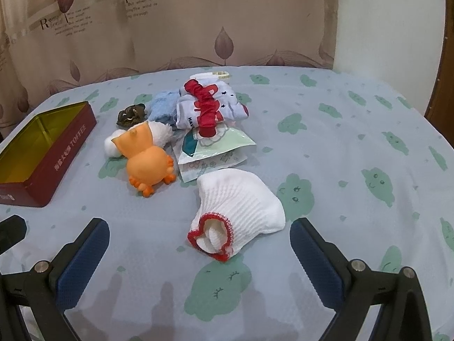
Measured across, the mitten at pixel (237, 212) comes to 9 centimetres.
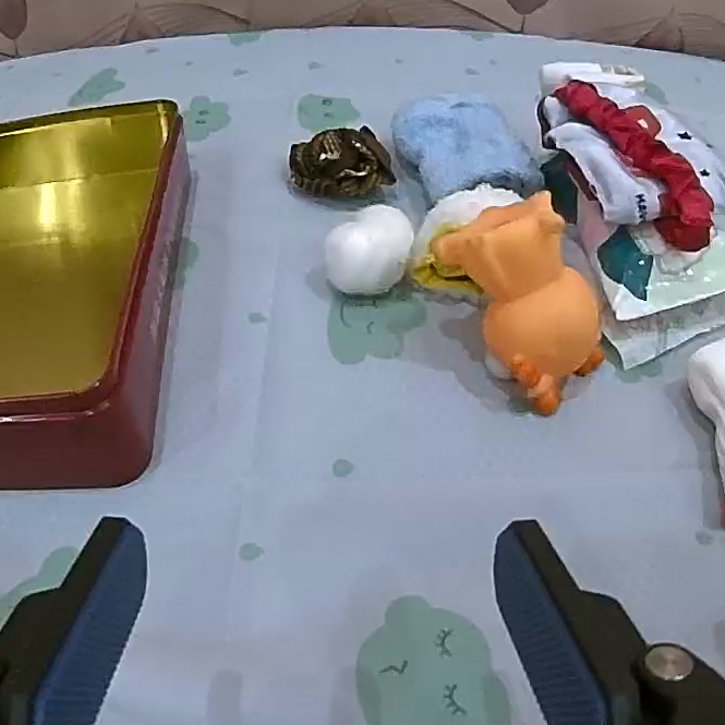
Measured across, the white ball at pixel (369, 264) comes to 4 centimetres.
